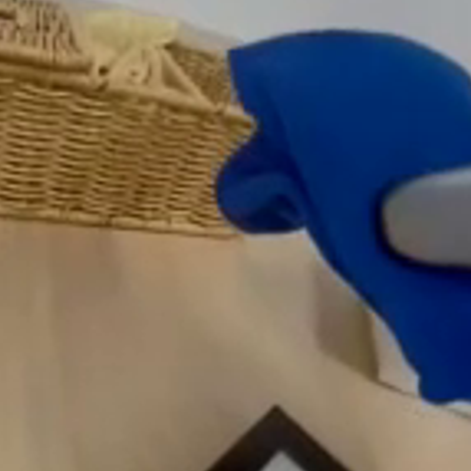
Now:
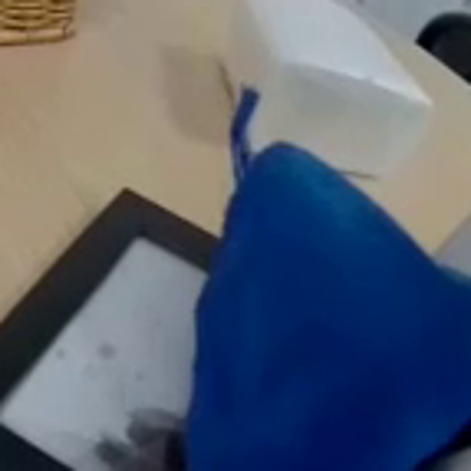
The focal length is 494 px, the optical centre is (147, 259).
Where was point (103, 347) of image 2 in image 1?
out of view
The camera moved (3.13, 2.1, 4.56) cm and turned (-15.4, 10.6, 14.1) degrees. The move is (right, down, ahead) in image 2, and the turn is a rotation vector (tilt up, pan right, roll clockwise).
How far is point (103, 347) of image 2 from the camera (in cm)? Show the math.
Match in image 1: out of view, so can't triangulate
Depth ≈ 14.3 cm
